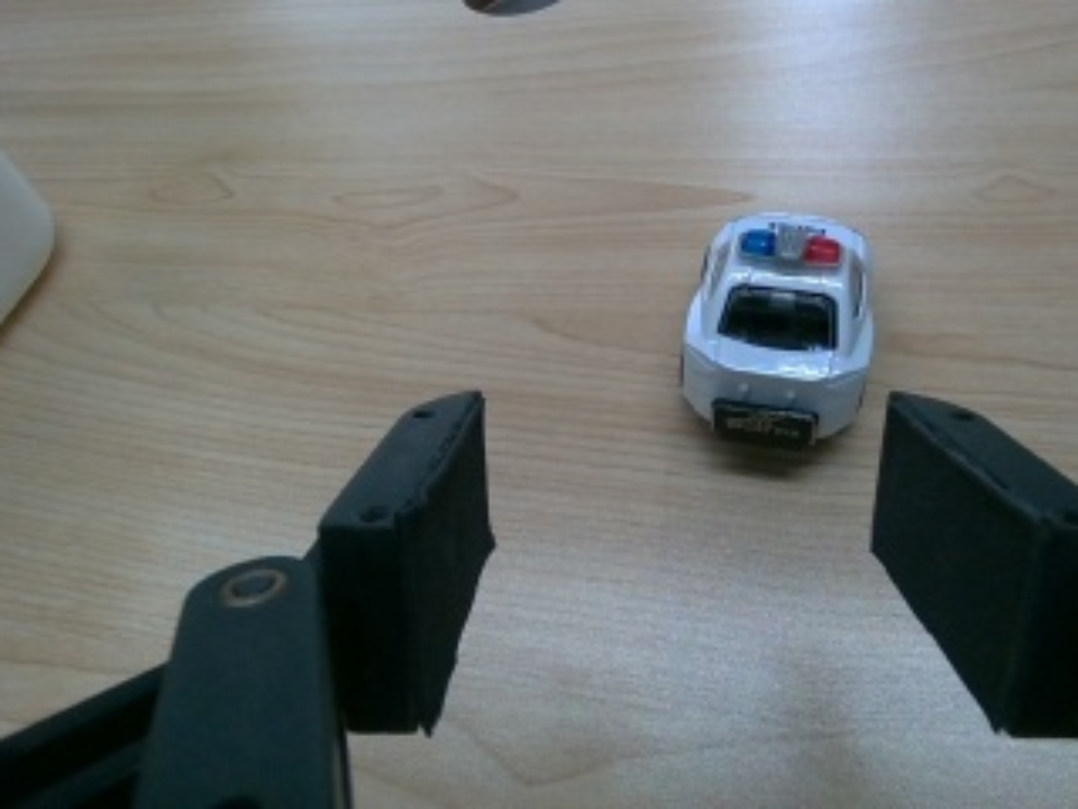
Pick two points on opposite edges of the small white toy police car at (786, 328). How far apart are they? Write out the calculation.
Real size ≈ 3.9 cm
Edge pixels: (688, 312), (871, 342)
Size in pixels = √((871 - 688)² + (342 - 312)²) = 185 px
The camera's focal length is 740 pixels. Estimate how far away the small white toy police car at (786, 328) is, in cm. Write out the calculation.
Distance from the camera = focal length · real size / size in pixels = 740 · 3.9 / 185 = 15.6 cm
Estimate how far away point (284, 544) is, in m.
0.17
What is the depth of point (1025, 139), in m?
0.22
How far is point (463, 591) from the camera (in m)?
0.09
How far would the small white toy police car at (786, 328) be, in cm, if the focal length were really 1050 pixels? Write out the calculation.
Distance from the camera = focal length · real size / size in pixels = 1050 · 3.9 / 185 = 22.1 cm
